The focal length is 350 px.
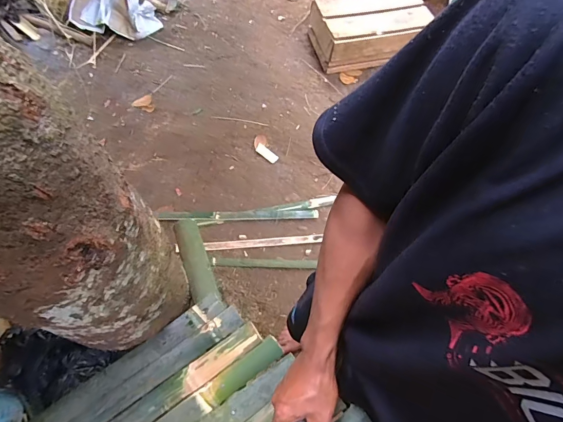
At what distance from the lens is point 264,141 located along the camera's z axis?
1.68 meters

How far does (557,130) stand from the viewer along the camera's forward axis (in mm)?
162

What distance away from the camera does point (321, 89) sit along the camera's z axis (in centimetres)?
177.9

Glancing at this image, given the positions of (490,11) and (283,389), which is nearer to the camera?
(490,11)

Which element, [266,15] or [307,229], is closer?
[307,229]

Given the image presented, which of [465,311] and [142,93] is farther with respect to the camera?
[142,93]

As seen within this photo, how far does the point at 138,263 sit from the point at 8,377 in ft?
3.22

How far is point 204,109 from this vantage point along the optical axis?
1.77 meters

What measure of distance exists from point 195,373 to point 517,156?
1.834 ft

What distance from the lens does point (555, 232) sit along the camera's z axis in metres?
0.17

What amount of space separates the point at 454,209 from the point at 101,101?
6.283ft

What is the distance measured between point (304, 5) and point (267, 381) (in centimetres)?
215.1

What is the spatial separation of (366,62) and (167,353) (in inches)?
66.56

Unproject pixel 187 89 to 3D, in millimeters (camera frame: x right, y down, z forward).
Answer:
(-496, -633, 1826)

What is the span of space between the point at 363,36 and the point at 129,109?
1198 millimetres

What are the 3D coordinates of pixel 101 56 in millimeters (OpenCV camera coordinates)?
(-971, -831, 1871)

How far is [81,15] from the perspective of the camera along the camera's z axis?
6.156ft

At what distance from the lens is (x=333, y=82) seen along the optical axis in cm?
180.3

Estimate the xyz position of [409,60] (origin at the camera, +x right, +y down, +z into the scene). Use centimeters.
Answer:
(8.7, -10.3, 24.6)

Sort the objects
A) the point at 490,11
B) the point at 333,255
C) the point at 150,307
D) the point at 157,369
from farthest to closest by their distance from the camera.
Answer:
the point at 157,369
the point at 150,307
the point at 333,255
the point at 490,11

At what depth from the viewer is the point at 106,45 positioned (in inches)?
75.83

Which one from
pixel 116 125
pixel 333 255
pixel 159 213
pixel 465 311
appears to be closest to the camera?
pixel 465 311

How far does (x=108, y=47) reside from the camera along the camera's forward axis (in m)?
1.92
